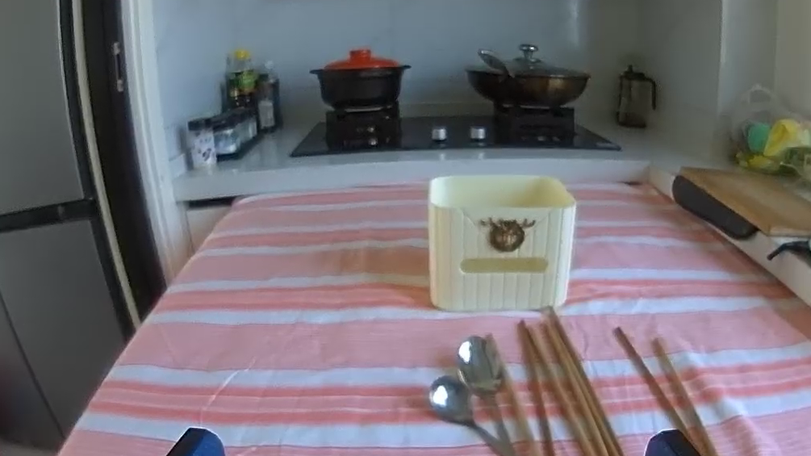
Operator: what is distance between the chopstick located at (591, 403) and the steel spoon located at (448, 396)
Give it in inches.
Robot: 5.1 in
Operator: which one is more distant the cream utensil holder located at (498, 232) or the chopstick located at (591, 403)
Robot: the cream utensil holder
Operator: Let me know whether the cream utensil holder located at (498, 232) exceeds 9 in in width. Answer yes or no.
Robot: no
